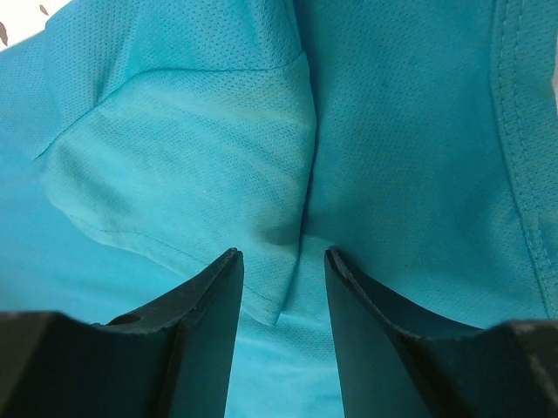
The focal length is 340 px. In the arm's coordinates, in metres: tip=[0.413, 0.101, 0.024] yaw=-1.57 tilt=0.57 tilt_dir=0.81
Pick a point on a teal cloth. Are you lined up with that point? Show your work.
Teal cloth: at (175, 132)
Going straight down, the gripper lands at: (289, 247)
Offset right in the image ≈ -0.051 m
Offset up in the image ≈ 0.047 m
Image right, in the arm's axes = (cos(yaw), sin(yaw)) = (cos(-1.57), sin(-1.57)) = (0.001, -1.000)
Image up, in the arm's axes = (-sin(yaw), cos(yaw)) = (1.000, 0.001)
Move = offset right · image right + offset up · image up = -0.051 · (0.001, -1.000) + 0.047 · (1.000, 0.001) = (0.047, 0.051) m
New position = tip + move = (0.413, 0.101) + (0.047, 0.051) = (0.460, 0.152) m
Length of the move = √(0.047² + 0.051²) = 0.069 m
Lined up (within 0.02 m)? 0.069 ≥ 0.02, so no
